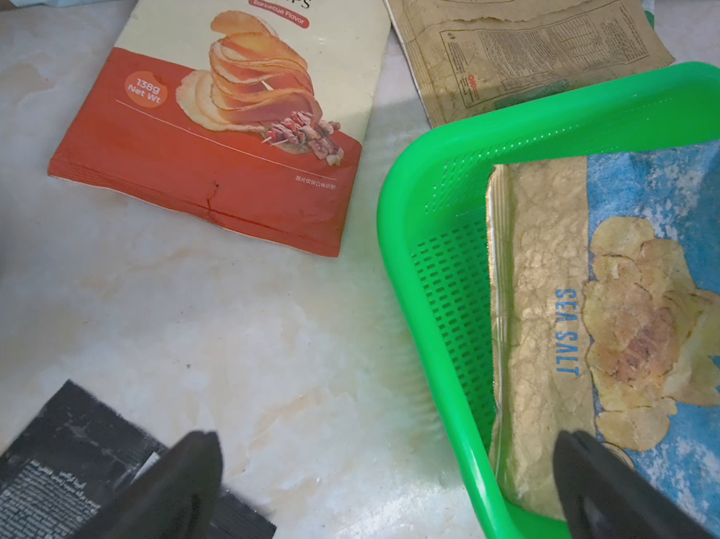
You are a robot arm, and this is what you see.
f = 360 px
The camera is 10.8 inches above the table.
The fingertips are 6.8 inches off the table.
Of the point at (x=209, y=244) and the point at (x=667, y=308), the point at (x=667, y=308) is higher.
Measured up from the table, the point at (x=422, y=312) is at 3.7 inches.
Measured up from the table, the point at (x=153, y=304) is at 0.0 inches.
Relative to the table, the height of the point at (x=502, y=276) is 2.5 inches.
